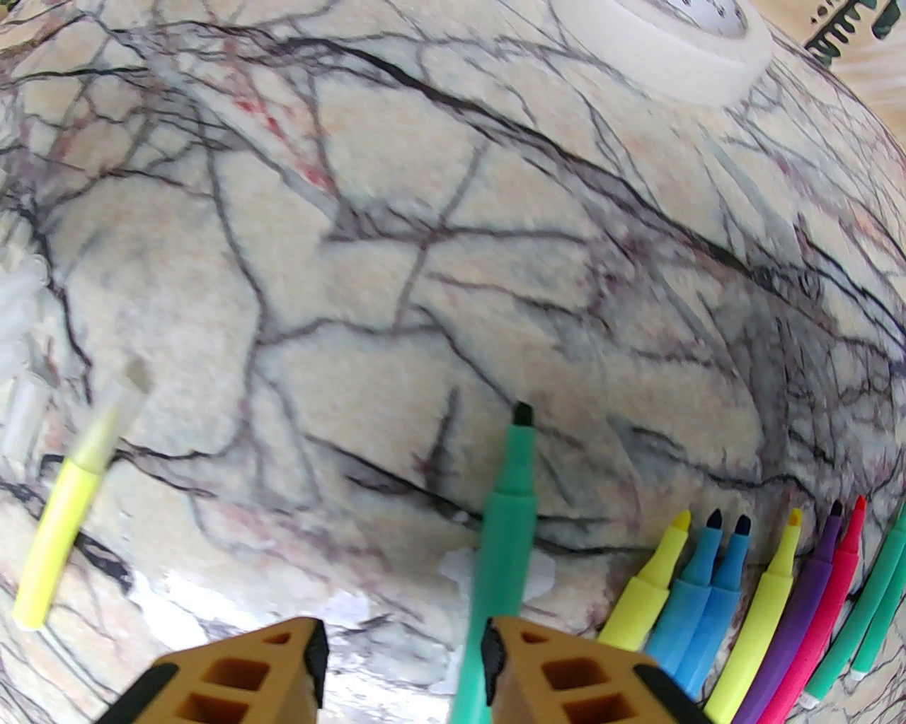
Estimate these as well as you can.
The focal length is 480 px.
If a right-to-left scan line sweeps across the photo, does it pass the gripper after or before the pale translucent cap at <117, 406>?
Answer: before
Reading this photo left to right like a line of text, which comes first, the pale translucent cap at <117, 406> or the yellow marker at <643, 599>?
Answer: the pale translucent cap
